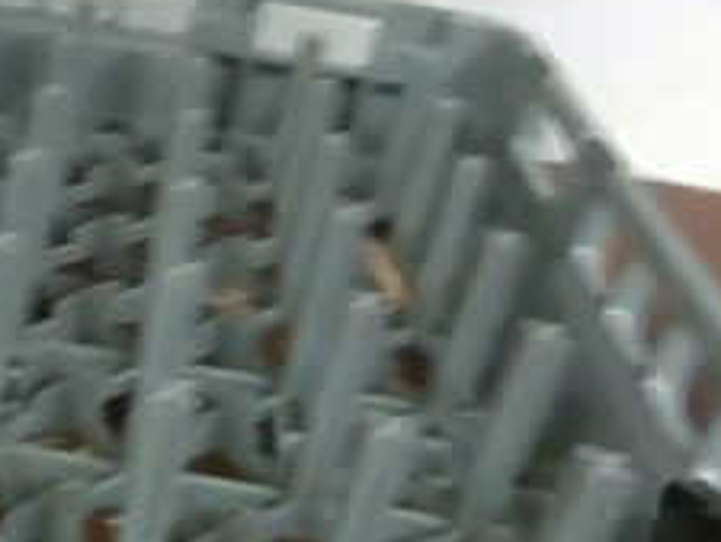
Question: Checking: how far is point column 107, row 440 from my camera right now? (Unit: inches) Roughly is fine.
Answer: 13 in.

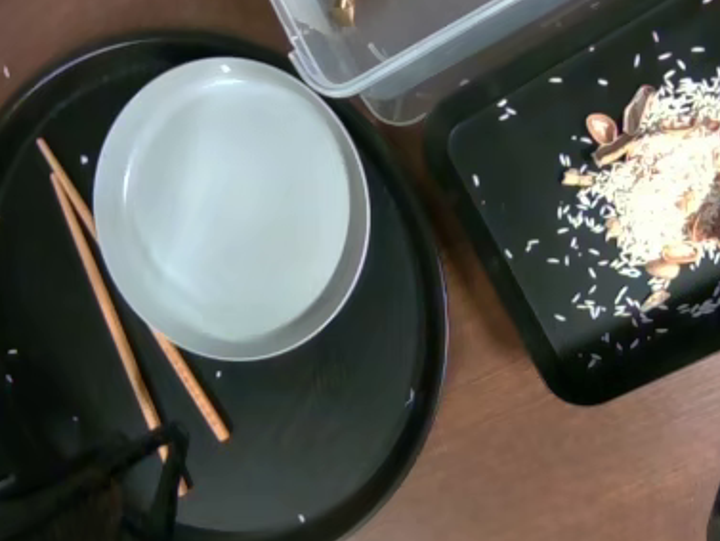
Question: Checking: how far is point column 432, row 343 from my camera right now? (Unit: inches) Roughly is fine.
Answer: 15 in.

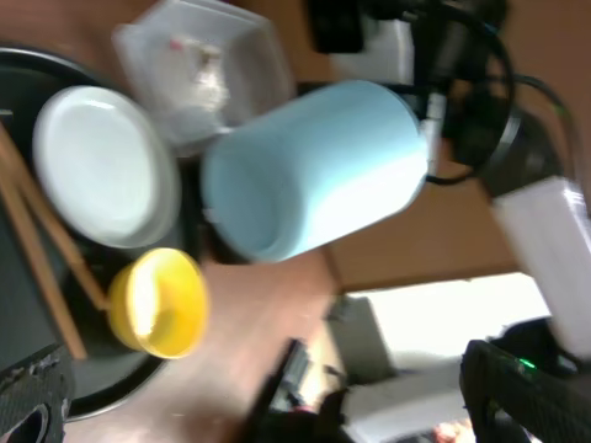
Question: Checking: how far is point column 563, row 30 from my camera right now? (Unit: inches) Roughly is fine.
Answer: 28 in.

